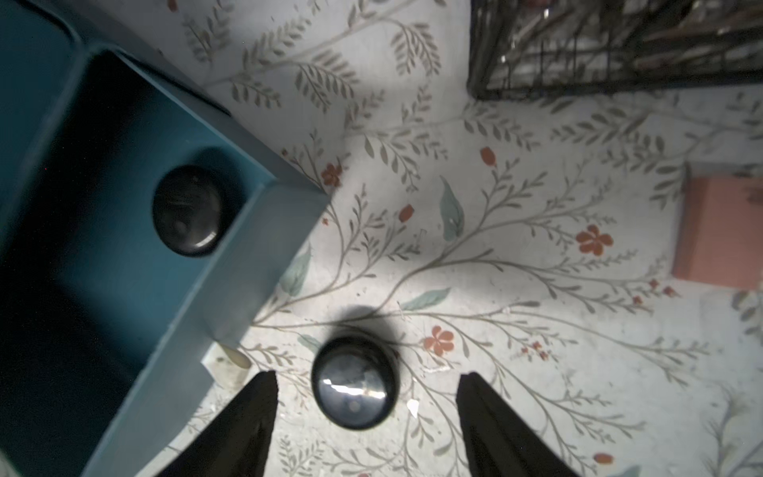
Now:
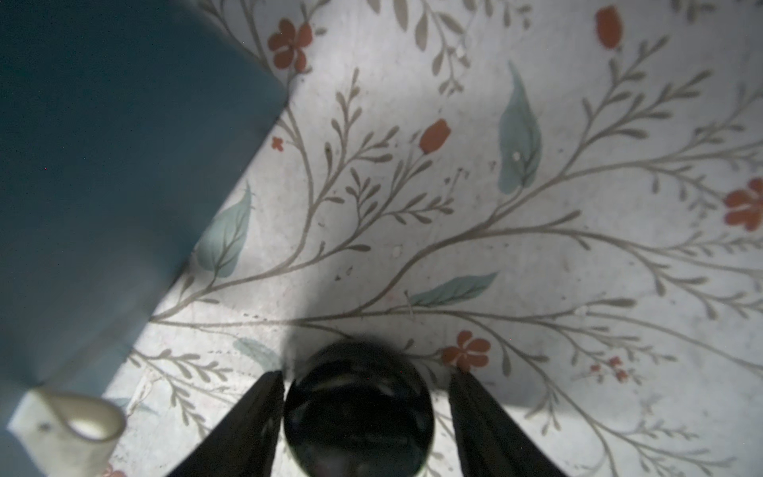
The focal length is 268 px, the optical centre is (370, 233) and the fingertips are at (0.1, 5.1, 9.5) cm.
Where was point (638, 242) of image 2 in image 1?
[531, 265]
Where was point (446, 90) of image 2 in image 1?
[409, 190]
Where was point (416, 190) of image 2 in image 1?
[399, 242]
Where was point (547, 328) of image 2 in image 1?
[487, 323]
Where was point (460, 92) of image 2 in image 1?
[417, 191]
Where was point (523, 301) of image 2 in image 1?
[469, 305]
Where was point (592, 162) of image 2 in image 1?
[494, 221]
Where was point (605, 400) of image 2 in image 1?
[537, 374]
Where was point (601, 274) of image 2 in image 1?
[513, 286]
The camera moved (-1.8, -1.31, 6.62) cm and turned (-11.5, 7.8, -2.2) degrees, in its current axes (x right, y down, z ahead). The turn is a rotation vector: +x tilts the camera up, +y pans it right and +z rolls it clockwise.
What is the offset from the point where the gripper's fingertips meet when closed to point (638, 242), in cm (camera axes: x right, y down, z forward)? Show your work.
Same point in image 1: (531, 265)
Lens distortion: small
Corrected for the turn = (531, 265) rotated by (11.5, -7.8, 2.2) degrees = (484, 216)
Parallax in x = 484 − 638 = -154 px
Pixels from centre = 484 − 370 = 114 px
Depth = (focal length × move right − pixels from centre × move ahead) ÷ parallax = (268 × (-1.8) − 114 × 6.62) ÷ (-154) = (-482.4 − 754.68) ÷ (-154) = -1237.08 ÷ (-154) = 8.0 cm
Right of the camera = (x − centre x) × depth ÷ focal length = (638 − 370) × 8.0 ÷ 268 = 8.0 cm
Down from the camera = (y − centre y) × depth ÷ focal length = (242 − 233) × 8.0 ÷ 268 = 0.3 cm
From the fingertips = (right, down, depth) − fingertips = (8.0, 0.3, 8.0) − (0.1, 5.1, 9.5) = (7.9, -4.8, -1.5) cm
Between the fingers? no
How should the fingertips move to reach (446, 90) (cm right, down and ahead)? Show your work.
Same point in image 1: (409, 190)
Lens distortion: small
Corrected for the turn = (409, 190) rotated by (11.5, -7.8, 2.2) degrees = (376, 134)
Parallax in x = 376 − 446 = -70 px
Pixels from centre = 376 − 370 = 6 px
Depth = (focal length × move right − pixels from centre × move ahead) ÷ parallax = (268 × (-1.8) − 6 × 6.62) ÷ (-70) = (-482.4 − 39.72) ÷ (-70) = -522.12 ÷ (-70) = 7.5 cm
Right of the camera ≈ 2.1 cm
Down from the camera ≈ -3.7 cm
From the fingertips = (right, down, depth) − fingertips = (2.1, -3.7, 7.5) − (0.1, 5.1, 9.5) = (2.0, -8.8, -2.0) cm
Between the fingers? no
